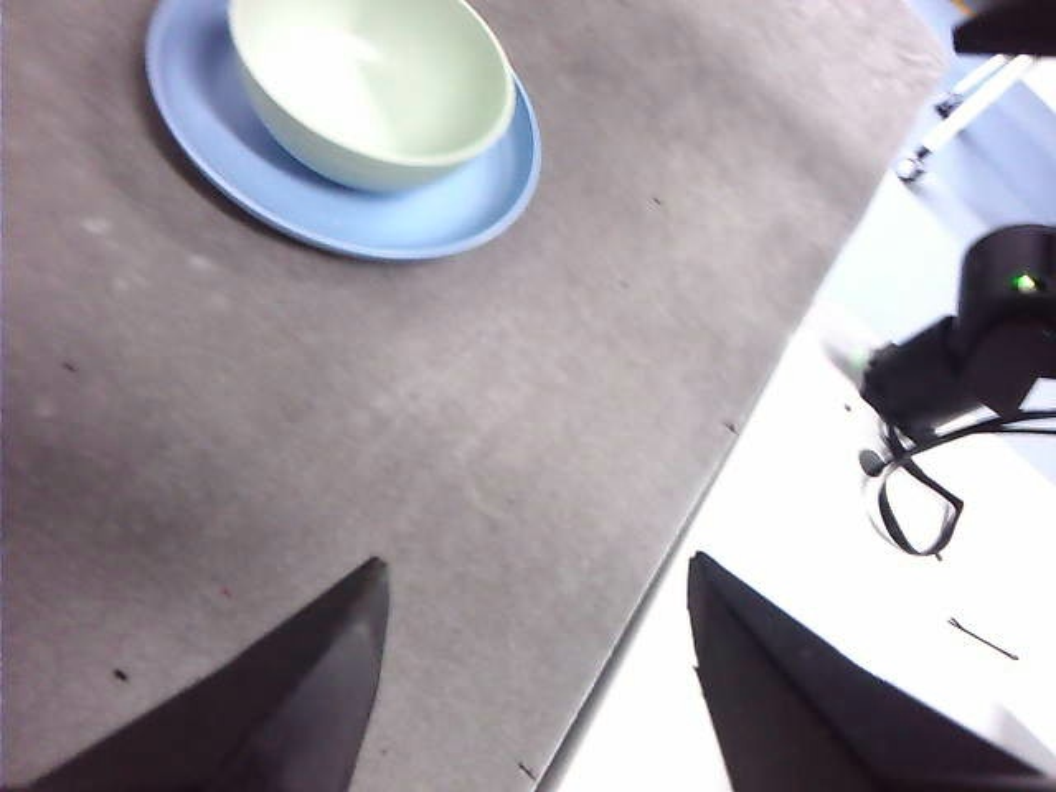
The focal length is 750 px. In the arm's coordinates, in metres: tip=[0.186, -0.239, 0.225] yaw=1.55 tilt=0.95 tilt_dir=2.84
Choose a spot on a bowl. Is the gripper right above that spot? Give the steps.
Bowl: at (372, 86)
Where the gripper would land: (347, 732)
Offset right in the image ≈ -0.033 m, after correcting for the viewing angle (in raw pixels, the point is right of the landing spot)
Offset up in the image ≈ 0.329 m
Image right, in the arm's axes = (cos(yaw), sin(yaw)) = (cos(1.55), sin(1.55)) = (0.021, 1.000)
Image up, in the arm's axes = (-sin(yaw), cos(yaw)) = (-1.000, 0.021)
Move = offset right × image right + offset up × image up = -0.033 × (0.021, 1.000) + 0.329 × (-1.000, 0.021) = (-0.330, -0.026) m
Target = tip + move = (0.186, -0.239) + (-0.330, -0.026) = (-0.144, -0.265) m
Distance to move = √((-0.330)² + (-0.026)²) = 0.331 m
Lined up (within 0.02 m)? 0.331 ≥ 0.02, so no
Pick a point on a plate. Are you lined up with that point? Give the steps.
Plate: at (431, 223)
Where the gripper would land: (347, 732)
Offset right in the image ≈ 0.009 m
Offset up in the image ≈ 0.246 m
Image right, in the arm's axes = (cos(yaw), sin(yaw)) = (cos(1.55), sin(1.55)) = (0.021, 1.000)
Image up, in the arm's axes = (-sin(yaw), cos(yaw)) = (-1.000, 0.021)
Move = offset right × image right + offset up × image up = 0.009 × (0.021, 1.000) + 0.246 × (-1.000, 0.021) = (-0.246, 0.014) m
Target = tip + move = (0.186, -0.239) + (-0.246, 0.014) = (-0.060, -0.225) m
Distance to move = √((-0.246)² + 0.014²) = 0.246 m
Lined up (within 0.02 m)? 0.246 ≥ 0.02, so no
